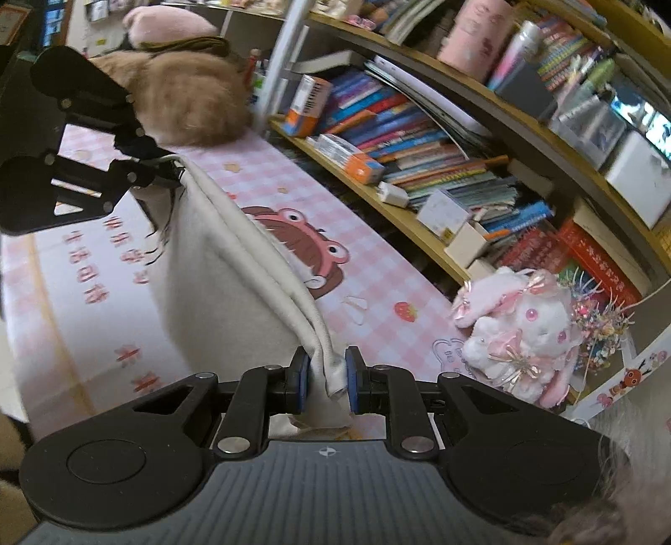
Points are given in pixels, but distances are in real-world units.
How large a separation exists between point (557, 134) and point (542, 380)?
1.151ft

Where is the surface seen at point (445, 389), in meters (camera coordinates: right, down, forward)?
(0.033, 0.030, 0.077)

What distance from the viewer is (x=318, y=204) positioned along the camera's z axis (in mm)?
562

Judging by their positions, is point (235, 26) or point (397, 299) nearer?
point (397, 299)

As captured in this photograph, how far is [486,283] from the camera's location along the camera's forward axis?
1.420 feet

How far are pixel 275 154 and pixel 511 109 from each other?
48.6 centimetres

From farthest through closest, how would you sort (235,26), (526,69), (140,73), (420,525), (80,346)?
(235,26)
(140,73)
(526,69)
(80,346)
(420,525)

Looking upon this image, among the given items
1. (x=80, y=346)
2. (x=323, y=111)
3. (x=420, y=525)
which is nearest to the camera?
(x=420, y=525)

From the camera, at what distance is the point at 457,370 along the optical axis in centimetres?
40.5

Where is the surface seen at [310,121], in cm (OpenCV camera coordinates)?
(-3.2, -35.6, 64.4)

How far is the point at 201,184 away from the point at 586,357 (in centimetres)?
60.1

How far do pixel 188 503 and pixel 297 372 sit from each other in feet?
0.203

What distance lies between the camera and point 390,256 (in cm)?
53.5

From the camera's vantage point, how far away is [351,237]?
1.736 feet

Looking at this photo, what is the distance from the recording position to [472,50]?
1.128 ft

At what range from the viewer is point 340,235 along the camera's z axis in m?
0.523

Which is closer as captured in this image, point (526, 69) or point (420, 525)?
point (420, 525)

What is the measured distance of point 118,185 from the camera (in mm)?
159

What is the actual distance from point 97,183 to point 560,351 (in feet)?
1.744

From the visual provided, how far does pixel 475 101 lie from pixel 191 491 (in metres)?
0.641

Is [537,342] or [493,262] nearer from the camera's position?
[537,342]

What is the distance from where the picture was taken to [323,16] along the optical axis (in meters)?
0.488

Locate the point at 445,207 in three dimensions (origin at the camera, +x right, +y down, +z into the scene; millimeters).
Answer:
(220, -131, 532)
